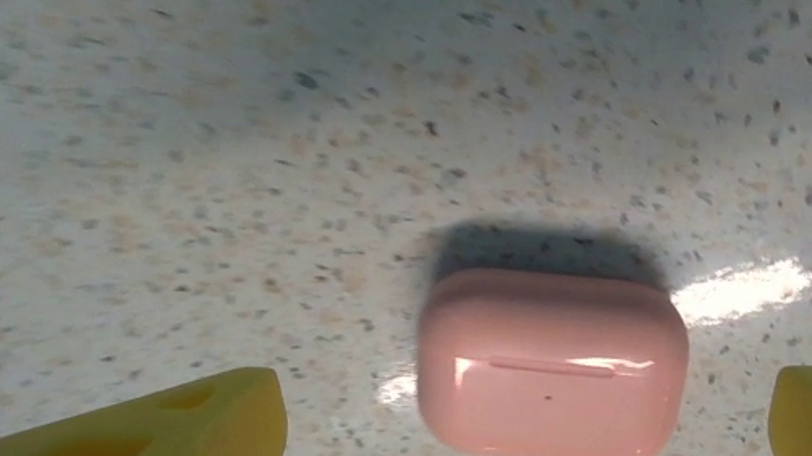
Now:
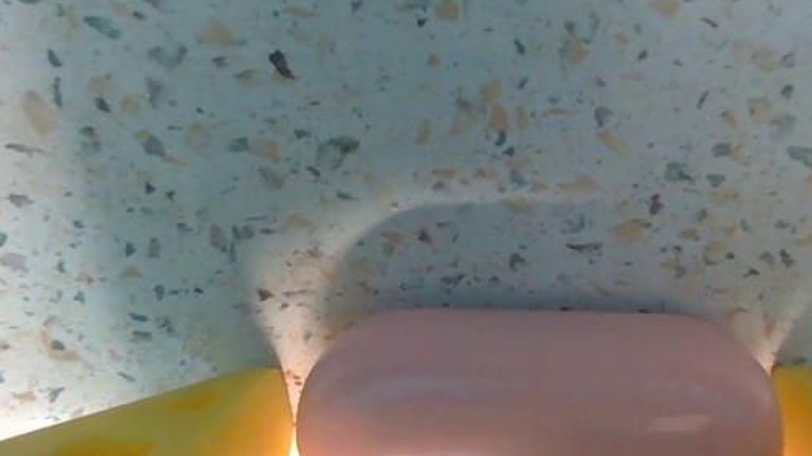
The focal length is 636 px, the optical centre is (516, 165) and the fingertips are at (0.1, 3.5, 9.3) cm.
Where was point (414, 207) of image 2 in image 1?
[490, 211]
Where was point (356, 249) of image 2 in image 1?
[454, 234]
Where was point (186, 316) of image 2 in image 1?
[350, 268]
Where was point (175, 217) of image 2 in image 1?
[356, 207]
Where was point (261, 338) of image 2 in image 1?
[392, 285]
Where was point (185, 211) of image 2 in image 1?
[363, 204]
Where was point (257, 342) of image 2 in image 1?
[389, 287]
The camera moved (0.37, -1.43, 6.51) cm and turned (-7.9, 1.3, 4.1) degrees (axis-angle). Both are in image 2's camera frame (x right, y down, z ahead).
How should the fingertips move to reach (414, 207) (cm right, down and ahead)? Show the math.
In image 1: (490, 211)
Lens distortion: small
Corrected for the turn = (490, 211) rotated by (7.9, -1.3, -4.1) degrees = (476, 126)
Shift in y = 126 − 207 = -81 px
Pixels from centre = 126 − 165 = -39 px
Depth = (focal length × move down − pixels from centre × move ahead) ÷ shift = (636 × (-1.43) − (-39) × 6.51) ÷ (-81) = (-909.48 − (-253.89)) ÷ (-81) = -655.59 ÷ (-81) = 8.1 cm
Right of the camera = (x − centre x) × depth ÷ focal length = (414 − 516) × 8.1 ÷ 636 = -1.3 cm
Down from the camera = (y − centre y) × depth ÷ focal length = (207 − 165) × 8.1 ÷ 636 = 0.5 cm
Offset = (right, down, depth) − fingertips = (-1.3, 0.5, 8.1) − (0.1, 3.5, 9.3) = (-1.4, -3.0, -1.2) cm
Between the fingers? no
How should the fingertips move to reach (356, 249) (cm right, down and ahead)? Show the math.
In image 1: (454, 234)
Lens distortion: small
Corrected for the turn = (454, 234) rotated by (7.9, -1.3, -4.1) degrees = (442, 151)
Shift in y = 151 − 249 = -98 px
Pixels from centre = 151 − 165 = -14 px
Depth = (focal length × move down − pixels from centre × move ahead) ÷ shift = (636 × (-1.43) − (-14) × 6.51) ÷ (-98) = (-909.48 − (-91.14)) ÷ (-98) = -818.34 ÷ (-98) = 8.4 cm
Right of the camera = (x − centre x) × depth ÷ focal length = (356 − 516) × 8.4 ÷ 636 = -2.1 cm
Down from the camera = (y − centre y) × depth ÷ focal length = (249 − 165) × 8.4 ÷ 636 = 1.1 cm
Offset = (right, down, depth) − fingertips = (-2.1, 1.1, 8.4) − (0.1, 3.5, 9.3) = (-2.2, -2.4, -0.9) cm
Between the fingers? no
